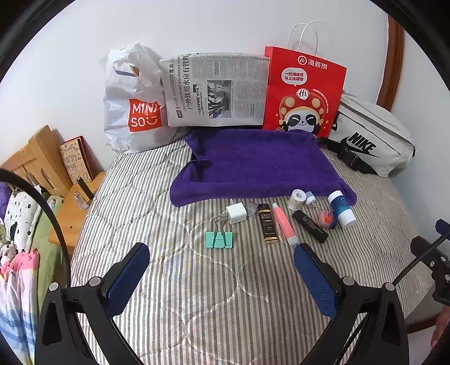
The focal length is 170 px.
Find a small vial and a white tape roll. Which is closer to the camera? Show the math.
Small vial: pixel (80, 200), depth ~ 48.5 cm
White tape roll: pixel (297, 198), depth ~ 29.5 cm
Compare the depths: 29.5 < 48.5
Closer to the camera: white tape roll
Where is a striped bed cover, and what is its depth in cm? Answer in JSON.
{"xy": [241, 304], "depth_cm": 20.5}
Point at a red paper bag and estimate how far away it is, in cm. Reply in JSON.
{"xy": [305, 86], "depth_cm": 35.8}
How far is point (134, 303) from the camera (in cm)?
19.8
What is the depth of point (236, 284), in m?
0.226
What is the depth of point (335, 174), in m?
0.332
